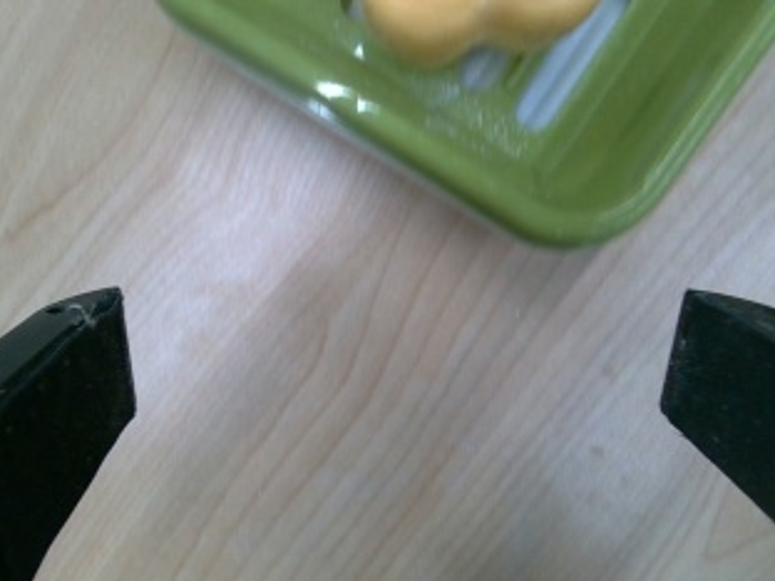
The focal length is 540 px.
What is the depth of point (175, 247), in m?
0.16
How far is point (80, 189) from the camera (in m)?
0.16
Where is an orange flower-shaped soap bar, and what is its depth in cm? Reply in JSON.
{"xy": [430, 31], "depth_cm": 11.7}
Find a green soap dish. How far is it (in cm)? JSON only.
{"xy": [555, 135], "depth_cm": 13.5}
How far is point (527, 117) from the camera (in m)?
0.14
